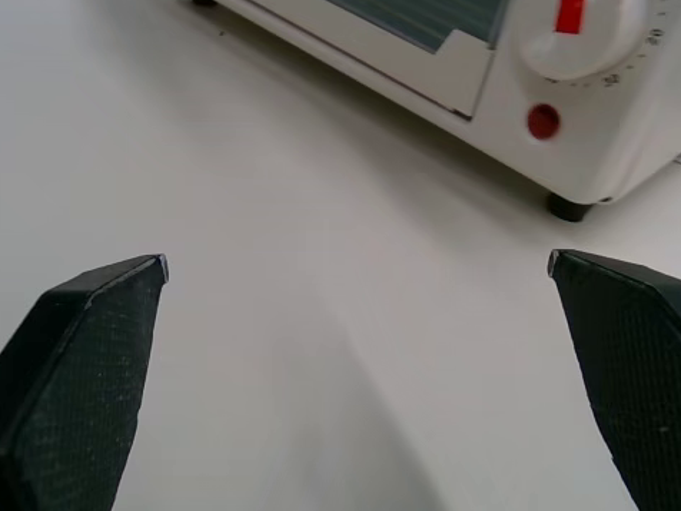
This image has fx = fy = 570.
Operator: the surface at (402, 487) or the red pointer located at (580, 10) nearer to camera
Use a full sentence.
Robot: Of the red pointer located at (580, 10) and the surface at (402, 487), the one nearer the lens is the surface at (402, 487).
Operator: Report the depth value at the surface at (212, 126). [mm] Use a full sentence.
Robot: The camera is separated from the surface at (212, 126) by 260 millimeters.
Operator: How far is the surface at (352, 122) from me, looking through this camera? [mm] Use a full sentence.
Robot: Measured from the camera, the surface at (352, 122) is 282 millimeters away.
